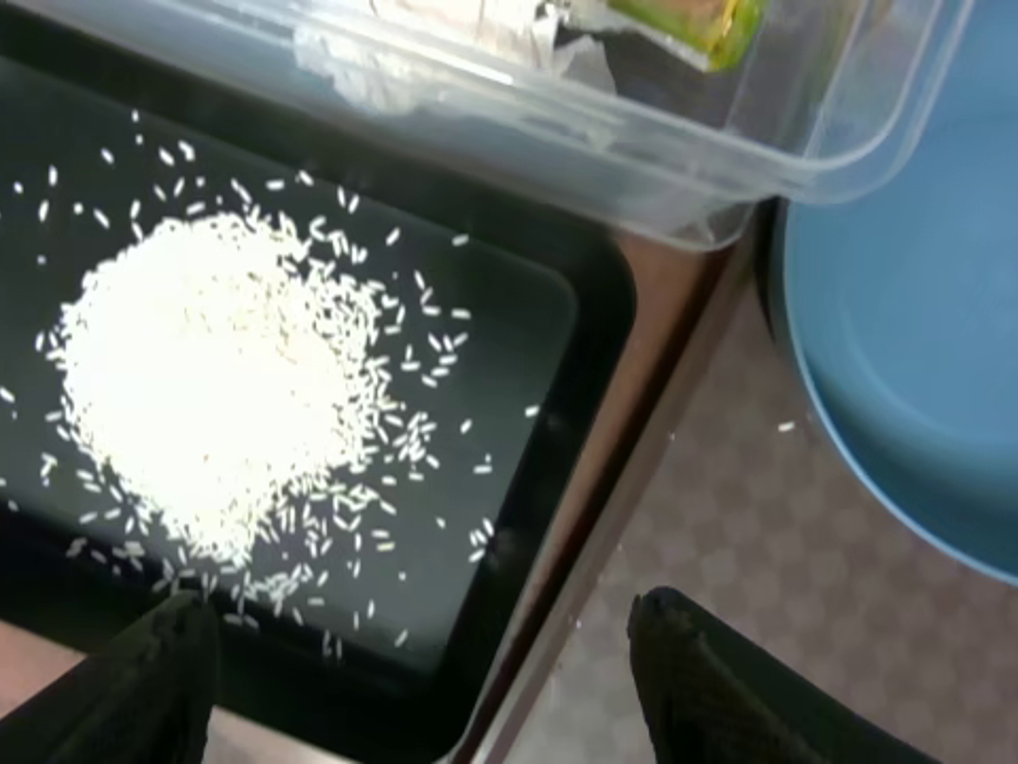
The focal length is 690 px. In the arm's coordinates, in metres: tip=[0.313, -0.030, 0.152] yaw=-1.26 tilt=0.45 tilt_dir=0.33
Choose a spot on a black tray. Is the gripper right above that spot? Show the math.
Black tray: pixel (382, 703)
Going straight down, the gripper lands at: (418, 470)
Error right in the image ≈ -0.012 m
Error up in the image ≈ -0.087 m
Image right, in the arm's axes = (cos(yaw), sin(yaw)) = (cos(-1.26), sin(-1.26)) = (0.306, -0.952)
Image up, in the arm's axes = (-sin(yaw), cos(yaw)) = (0.952, 0.306)
Move = error right × image right + error up × image up = -0.012 × (0.306, -0.952) + (-0.087) × (0.952, 0.306) = (-0.086, -0.015) m
New position = tip + move = (0.313, -0.030) + (-0.086, -0.015) = (0.227, -0.045) m
Distance to move = √((-0.086)² + (-0.015)²) = 0.087 m
Lined up (within 0.02 m)? 0.087 ≥ 0.02, so no
